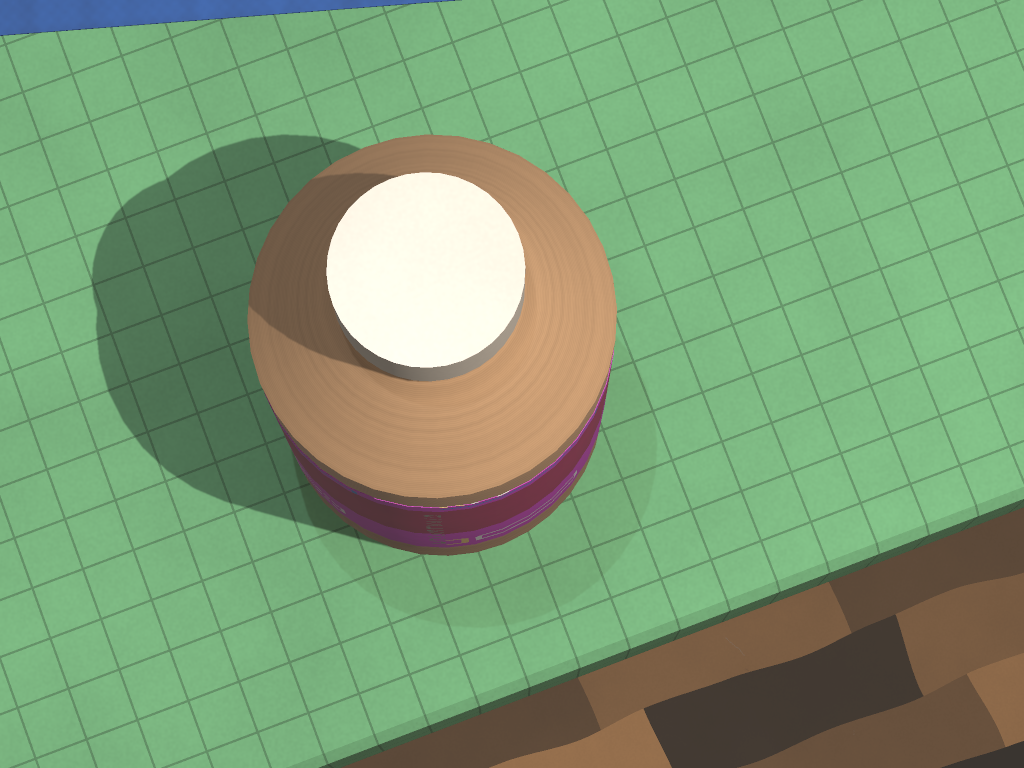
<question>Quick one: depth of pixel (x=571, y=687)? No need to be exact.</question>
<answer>130 centimetres</answer>
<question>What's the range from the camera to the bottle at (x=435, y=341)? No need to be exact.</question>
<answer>50 centimetres</answer>
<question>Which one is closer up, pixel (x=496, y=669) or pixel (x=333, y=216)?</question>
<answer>Pixel (x=333, y=216)</answer>
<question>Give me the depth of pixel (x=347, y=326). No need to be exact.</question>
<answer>50 centimetres</answer>
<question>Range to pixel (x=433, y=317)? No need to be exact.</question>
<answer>50 centimetres</answer>
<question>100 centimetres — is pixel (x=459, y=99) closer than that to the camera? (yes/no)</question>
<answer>Yes</answer>
